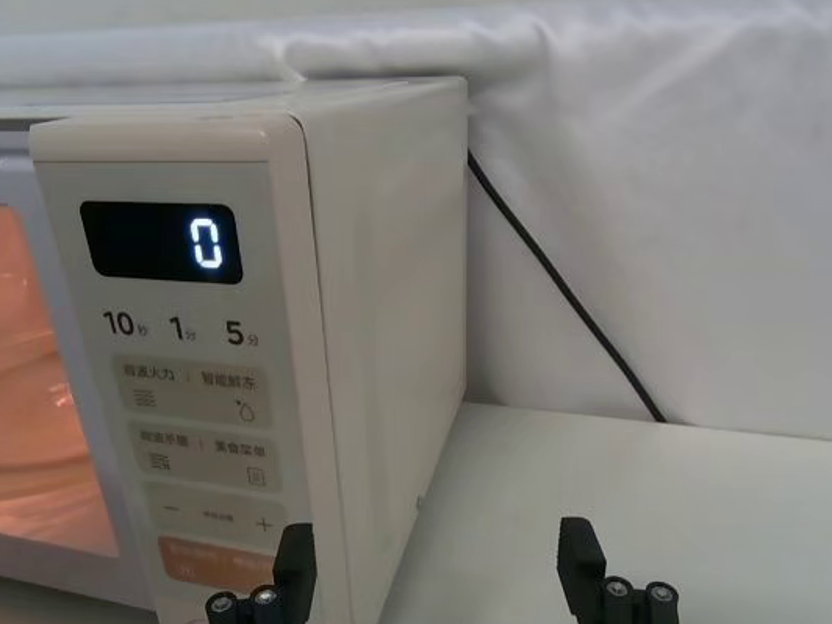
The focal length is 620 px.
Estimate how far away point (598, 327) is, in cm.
47.1
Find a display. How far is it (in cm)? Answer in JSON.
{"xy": [143, 241], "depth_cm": 18.6}
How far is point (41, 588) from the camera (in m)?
0.345
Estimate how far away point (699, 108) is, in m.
0.381
